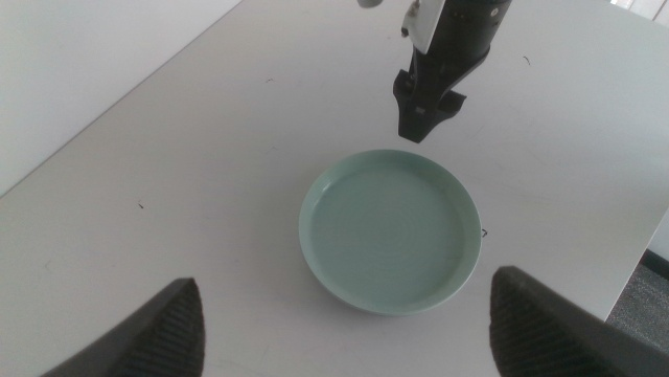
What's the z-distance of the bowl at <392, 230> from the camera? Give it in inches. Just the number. 20.2
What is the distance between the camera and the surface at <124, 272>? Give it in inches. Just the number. 20.5
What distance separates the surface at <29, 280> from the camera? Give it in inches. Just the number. 20.6
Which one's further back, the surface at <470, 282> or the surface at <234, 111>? surface at <234, 111>
